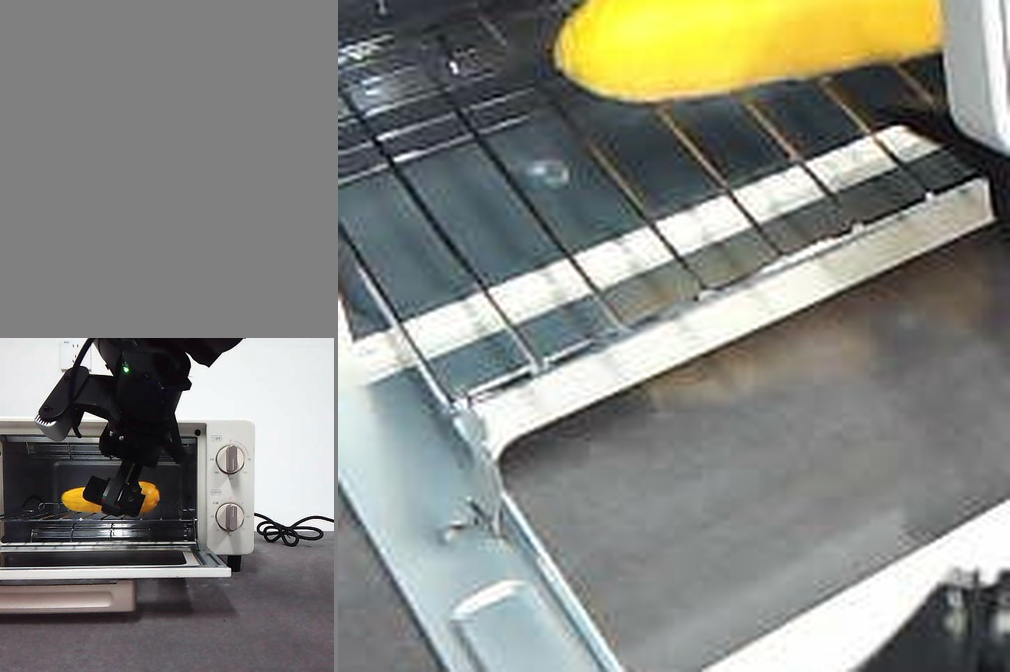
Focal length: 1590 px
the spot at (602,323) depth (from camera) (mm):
462
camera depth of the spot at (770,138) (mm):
478
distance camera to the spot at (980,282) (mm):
505
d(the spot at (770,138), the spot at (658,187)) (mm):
38
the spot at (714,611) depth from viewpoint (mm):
431
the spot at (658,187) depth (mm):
469
